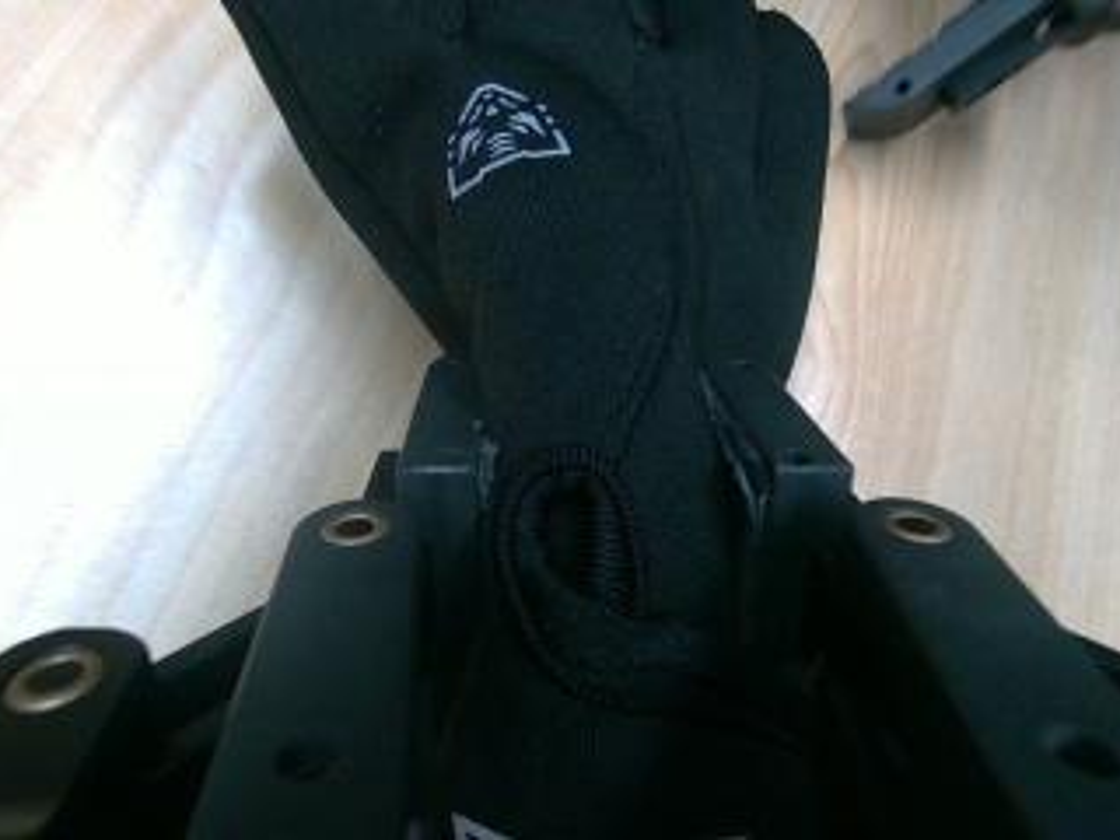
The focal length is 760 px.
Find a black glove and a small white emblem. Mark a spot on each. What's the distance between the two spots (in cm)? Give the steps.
Black glove: pixel (617, 229), depth ~ 9.7 cm
Small white emblem: pixel (505, 145), depth ~ 10.0 cm
Difference across the image ~ 1.9 cm
Depth difference = 10.0 - 9.7 = 0.3 cm
Straight-line distance = sqrt(difference across the image**2 + depth difference**2) = sqrt(1.9**2 + 0.3**2) = 1.9 cm
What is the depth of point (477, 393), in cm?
9.8
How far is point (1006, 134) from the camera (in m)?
0.20
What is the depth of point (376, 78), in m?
0.11
